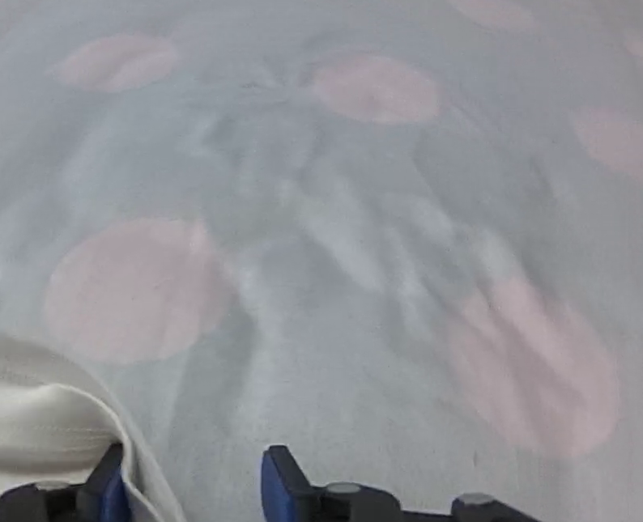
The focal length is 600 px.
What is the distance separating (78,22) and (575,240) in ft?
1.083

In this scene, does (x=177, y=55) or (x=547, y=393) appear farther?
(x=177, y=55)

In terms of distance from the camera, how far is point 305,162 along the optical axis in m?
0.266

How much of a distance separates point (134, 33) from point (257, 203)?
0.190 m

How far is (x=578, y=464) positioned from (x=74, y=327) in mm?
174

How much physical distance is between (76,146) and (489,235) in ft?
0.603

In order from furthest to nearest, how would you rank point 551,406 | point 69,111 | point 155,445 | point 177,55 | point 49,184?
point 177,55, point 69,111, point 49,184, point 551,406, point 155,445

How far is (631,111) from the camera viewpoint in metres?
0.347

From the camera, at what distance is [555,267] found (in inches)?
9.44

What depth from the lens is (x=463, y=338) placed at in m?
0.209

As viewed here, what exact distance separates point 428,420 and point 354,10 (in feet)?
1.003

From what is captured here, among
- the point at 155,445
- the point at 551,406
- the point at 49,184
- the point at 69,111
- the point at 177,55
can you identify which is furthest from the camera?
the point at 177,55

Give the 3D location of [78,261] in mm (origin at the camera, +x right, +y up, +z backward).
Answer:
(-89, 1, -211)

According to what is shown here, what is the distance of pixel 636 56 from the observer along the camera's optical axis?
418 mm

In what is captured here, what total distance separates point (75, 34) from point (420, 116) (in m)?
0.223

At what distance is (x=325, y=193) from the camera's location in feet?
0.828

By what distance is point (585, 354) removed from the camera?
21.0cm

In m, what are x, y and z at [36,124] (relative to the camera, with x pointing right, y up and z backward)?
(-0.136, 0.070, -0.269)

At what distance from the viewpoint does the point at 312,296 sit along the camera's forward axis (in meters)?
0.212

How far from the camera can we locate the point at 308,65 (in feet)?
1.089

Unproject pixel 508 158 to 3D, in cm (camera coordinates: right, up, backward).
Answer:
(9.3, 5.1, -28.8)

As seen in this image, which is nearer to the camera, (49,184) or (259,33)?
(49,184)

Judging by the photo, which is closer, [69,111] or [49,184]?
[49,184]
